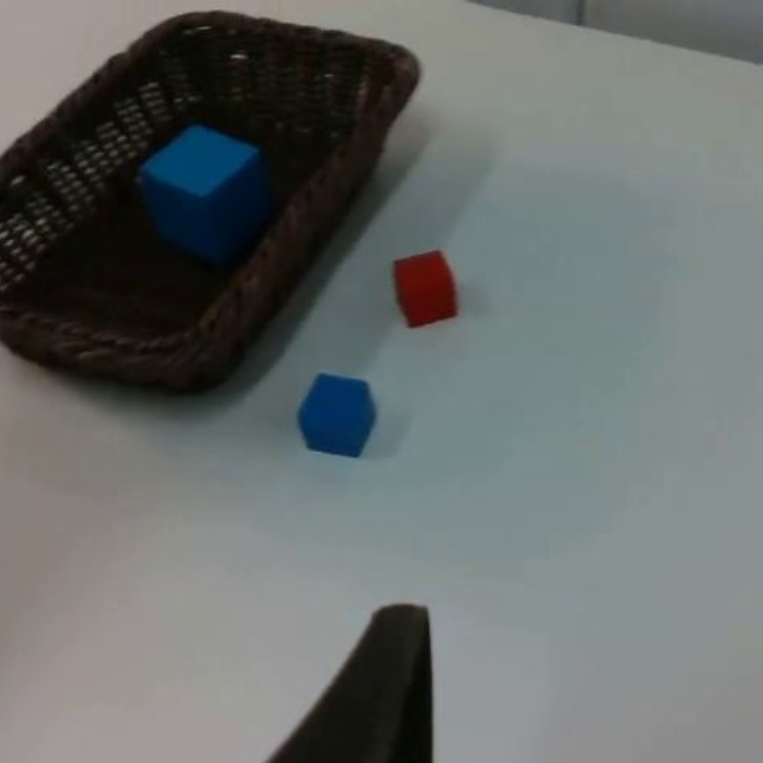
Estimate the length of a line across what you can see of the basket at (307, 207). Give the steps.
True size: about 18.8 cm
Opposite edges: (62, 100), (305, 273)
Size in the image = sqrt((305 - 62)^2 + (273 - 100)^2) = 298 px
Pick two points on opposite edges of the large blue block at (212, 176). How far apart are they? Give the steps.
True size: about 7.1 cm
Opposite edges: (178, 246), (232, 138)
Size in the image = sqrt((232 - 178)^2 + (246 - 138)^2) = 121 px
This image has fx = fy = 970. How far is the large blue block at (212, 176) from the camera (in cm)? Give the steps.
Depth = focal length * true size / size in the image = 970 * 7.1 / 121 = 56.9 cm
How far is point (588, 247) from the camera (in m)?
0.59
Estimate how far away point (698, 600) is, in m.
0.43
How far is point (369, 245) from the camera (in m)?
0.60
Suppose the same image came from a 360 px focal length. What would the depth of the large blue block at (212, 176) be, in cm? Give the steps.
Depth = focal length * true size / size in the image = 360 * 7.1 / 121 = 21.1 cm
